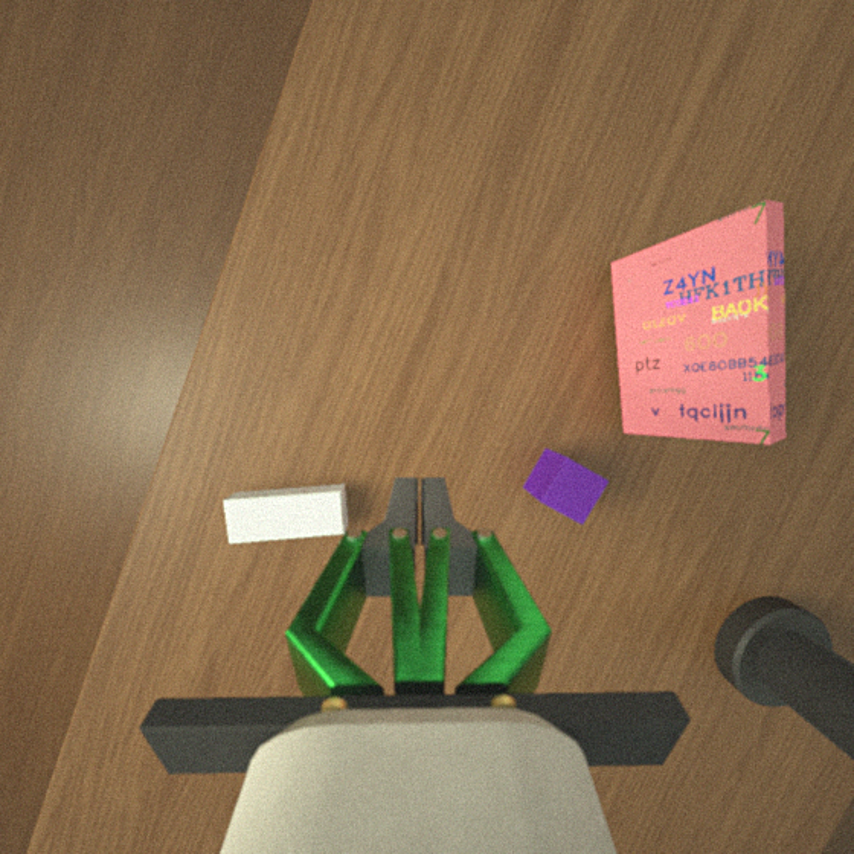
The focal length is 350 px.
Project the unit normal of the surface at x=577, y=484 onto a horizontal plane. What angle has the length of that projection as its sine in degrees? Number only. 0
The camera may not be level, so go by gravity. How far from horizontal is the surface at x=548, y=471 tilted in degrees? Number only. 89
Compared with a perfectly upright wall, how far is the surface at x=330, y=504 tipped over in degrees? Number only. 90
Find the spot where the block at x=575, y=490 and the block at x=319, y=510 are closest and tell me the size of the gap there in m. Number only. 0.14
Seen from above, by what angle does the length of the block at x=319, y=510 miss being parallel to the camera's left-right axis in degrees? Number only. 3
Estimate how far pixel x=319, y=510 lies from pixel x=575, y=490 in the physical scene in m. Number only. 0.18
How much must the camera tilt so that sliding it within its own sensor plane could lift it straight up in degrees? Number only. 82
